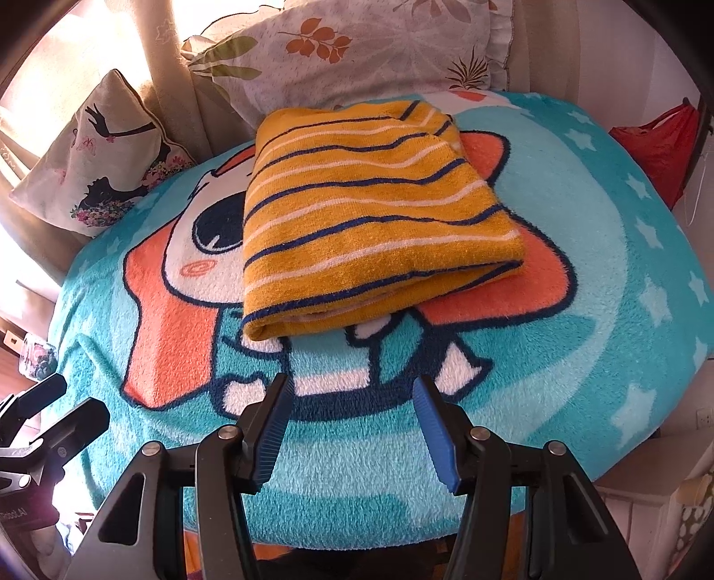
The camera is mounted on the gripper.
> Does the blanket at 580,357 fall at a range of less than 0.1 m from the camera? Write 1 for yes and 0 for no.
0
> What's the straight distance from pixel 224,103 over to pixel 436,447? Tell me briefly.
Roughly 0.511 m.
